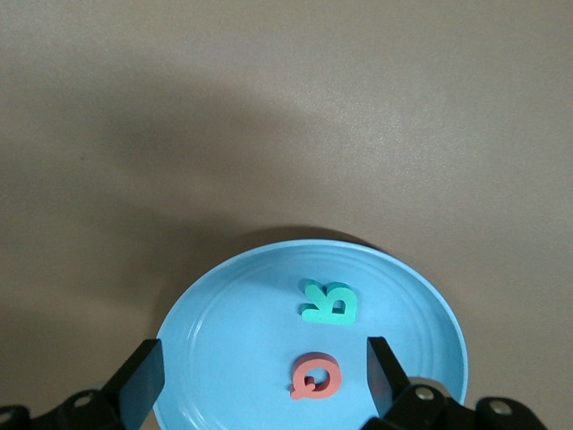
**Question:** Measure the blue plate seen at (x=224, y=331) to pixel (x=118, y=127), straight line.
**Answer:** around 5.5 inches

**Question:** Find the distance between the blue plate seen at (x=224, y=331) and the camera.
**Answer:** around 8.8 inches

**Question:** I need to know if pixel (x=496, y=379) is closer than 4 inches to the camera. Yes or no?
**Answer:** no

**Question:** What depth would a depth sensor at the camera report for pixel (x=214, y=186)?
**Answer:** around 8.1 inches

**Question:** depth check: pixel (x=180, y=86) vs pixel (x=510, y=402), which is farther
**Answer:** pixel (x=180, y=86)

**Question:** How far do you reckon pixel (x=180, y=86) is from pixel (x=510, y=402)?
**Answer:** around 7.8 inches

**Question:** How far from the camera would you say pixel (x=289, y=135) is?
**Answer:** around 7.8 inches

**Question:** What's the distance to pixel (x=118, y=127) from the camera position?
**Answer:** around 7.7 inches

